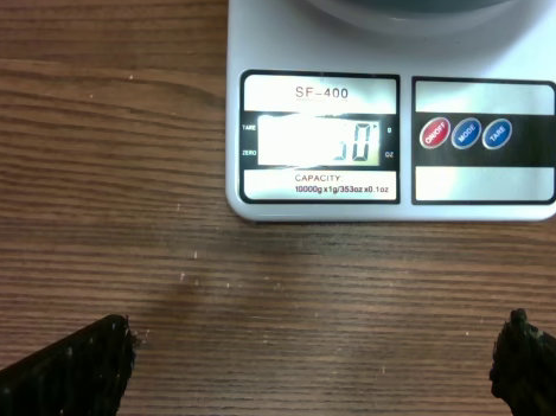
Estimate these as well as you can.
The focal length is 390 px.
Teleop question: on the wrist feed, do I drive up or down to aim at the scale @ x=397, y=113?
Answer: Up
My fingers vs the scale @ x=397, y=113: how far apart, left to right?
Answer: Right by 33 millimeters
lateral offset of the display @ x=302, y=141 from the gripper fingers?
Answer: Left by 7 millimeters
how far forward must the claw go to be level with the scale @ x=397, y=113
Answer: 96 millimeters
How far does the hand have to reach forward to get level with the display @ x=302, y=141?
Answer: 87 millimeters
